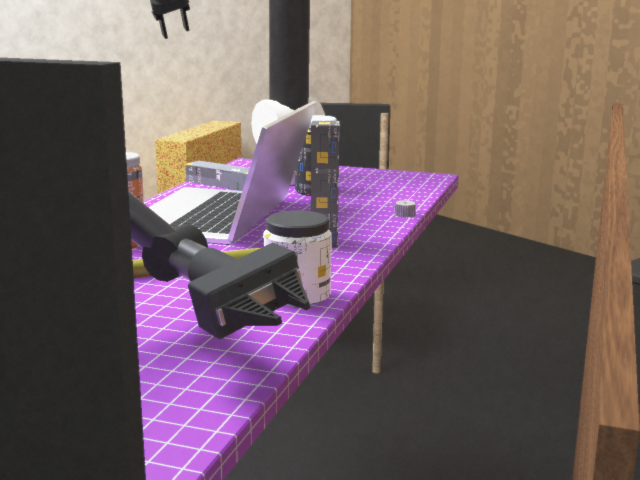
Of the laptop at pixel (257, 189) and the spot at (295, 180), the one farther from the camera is the spot at (295, 180).
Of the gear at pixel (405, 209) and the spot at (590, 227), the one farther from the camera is the spot at (590, 227).
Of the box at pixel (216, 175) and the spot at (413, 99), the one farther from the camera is the spot at (413, 99).
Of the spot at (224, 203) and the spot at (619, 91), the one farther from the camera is the spot at (619, 91).
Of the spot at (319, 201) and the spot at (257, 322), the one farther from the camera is the spot at (319, 201).
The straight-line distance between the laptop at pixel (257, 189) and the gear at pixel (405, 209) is 1 foot.
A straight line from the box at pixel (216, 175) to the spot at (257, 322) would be 3 feet long.
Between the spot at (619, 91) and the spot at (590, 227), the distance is 2 feet.
